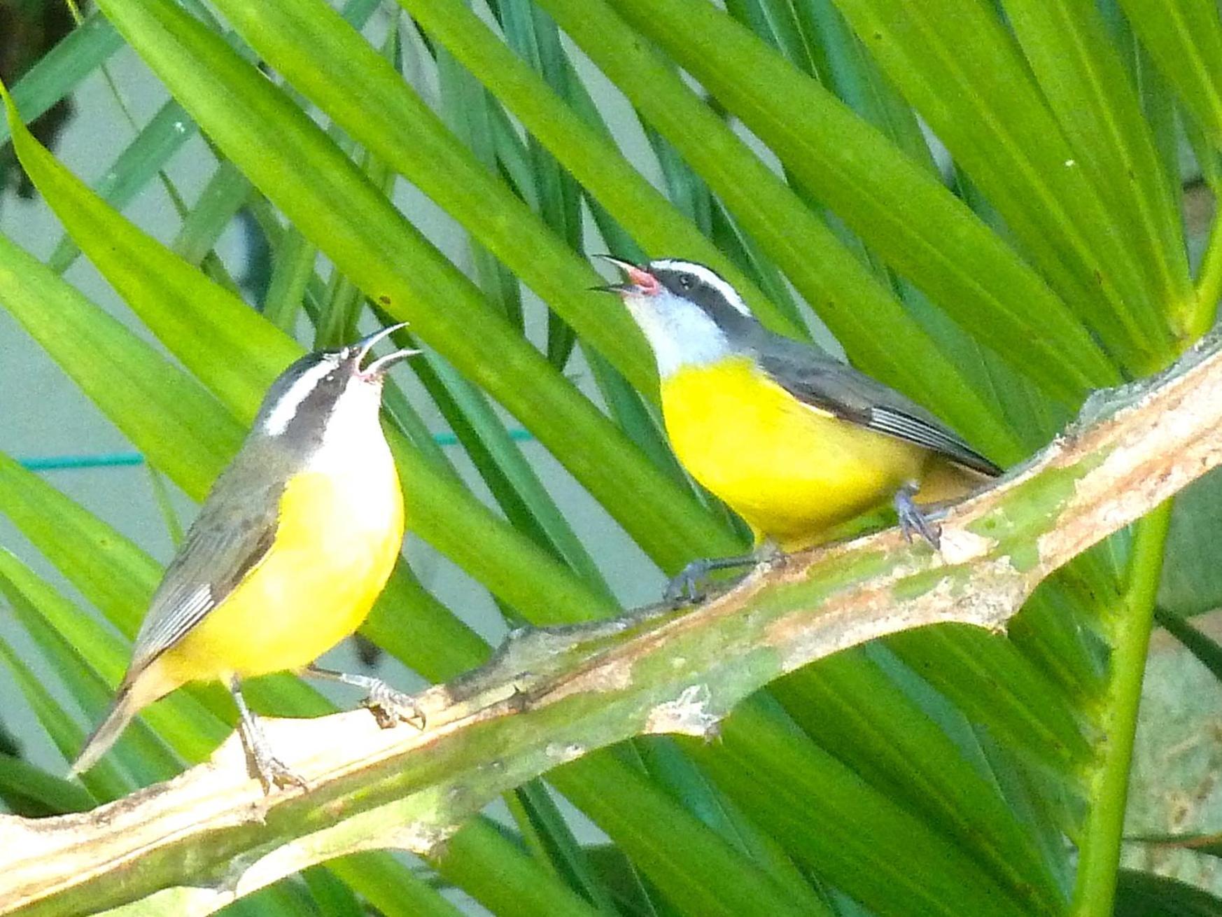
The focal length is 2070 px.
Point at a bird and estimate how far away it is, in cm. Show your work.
Location: (278, 551)
Edge pixels: (81, 772), (399, 324)
Size in pixels = sqrt((399 - 81)^2 + (772 - 324)^2) = 549 px
True size ≈ 10.8 cm
Depth = focal length * true size / size in pixels = 2070 * 10.8 / 549 = 40.7 cm
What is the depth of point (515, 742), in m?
0.34
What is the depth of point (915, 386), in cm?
39.7
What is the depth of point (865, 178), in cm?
37.4
